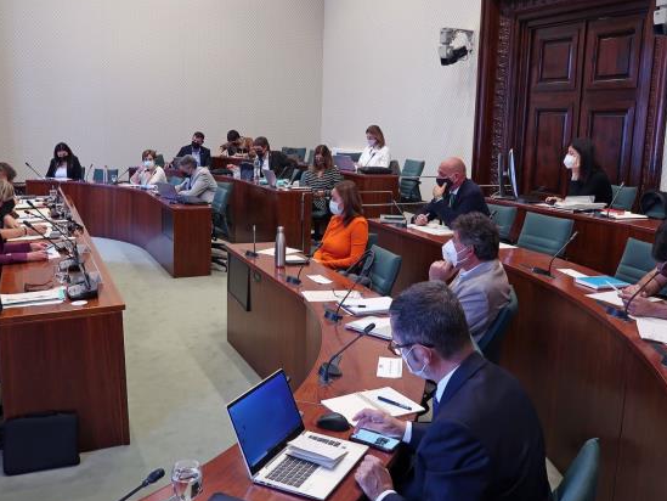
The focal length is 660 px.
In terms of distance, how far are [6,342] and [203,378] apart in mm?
1406

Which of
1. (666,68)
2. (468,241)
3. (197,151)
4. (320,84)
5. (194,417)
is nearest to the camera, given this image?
(468,241)

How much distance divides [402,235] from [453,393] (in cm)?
362

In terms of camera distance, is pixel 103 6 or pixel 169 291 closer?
pixel 169 291

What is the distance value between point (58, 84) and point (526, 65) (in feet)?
23.0

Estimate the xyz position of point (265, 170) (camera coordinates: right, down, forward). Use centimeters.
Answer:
(-78, -91, 745)

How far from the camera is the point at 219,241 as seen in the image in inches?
327

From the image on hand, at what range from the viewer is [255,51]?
11.4m

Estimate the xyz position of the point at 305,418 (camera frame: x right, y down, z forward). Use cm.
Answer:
(-8, 51, 198)

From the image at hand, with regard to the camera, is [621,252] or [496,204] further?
[496,204]

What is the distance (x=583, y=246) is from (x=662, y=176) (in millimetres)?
1737

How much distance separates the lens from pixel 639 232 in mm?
4383

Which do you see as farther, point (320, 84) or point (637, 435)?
point (320, 84)

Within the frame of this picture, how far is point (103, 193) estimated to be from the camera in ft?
27.4

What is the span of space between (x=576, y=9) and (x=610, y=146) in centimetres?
153

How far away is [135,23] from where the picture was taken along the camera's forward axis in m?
10.5

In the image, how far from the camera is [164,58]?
35.3 ft

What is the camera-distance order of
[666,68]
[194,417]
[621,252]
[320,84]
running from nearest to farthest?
[194,417]
[621,252]
[666,68]
[320,84]

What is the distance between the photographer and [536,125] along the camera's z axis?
774cm

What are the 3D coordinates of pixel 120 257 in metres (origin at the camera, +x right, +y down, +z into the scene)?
(-2.44, 0.08, 7.46)

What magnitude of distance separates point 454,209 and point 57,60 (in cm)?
778

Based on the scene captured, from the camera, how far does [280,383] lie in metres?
1.84

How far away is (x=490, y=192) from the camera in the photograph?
26.7 feet
